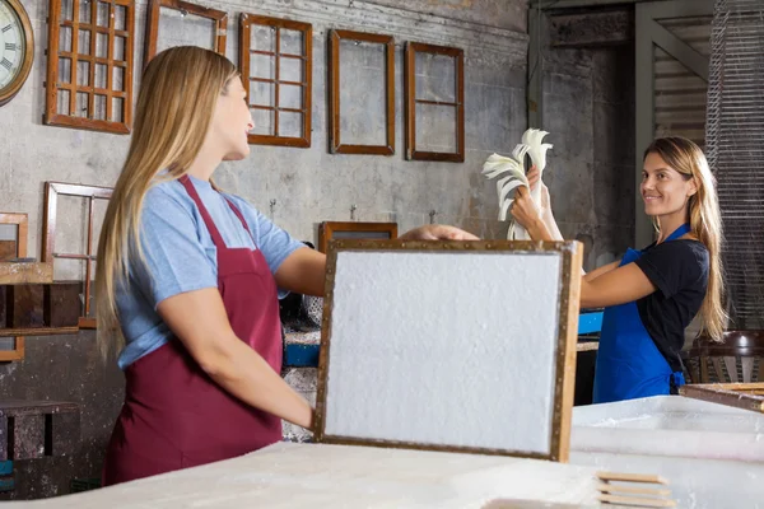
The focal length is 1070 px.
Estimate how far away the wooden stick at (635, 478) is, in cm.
174.7
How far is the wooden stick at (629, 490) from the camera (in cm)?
169.7
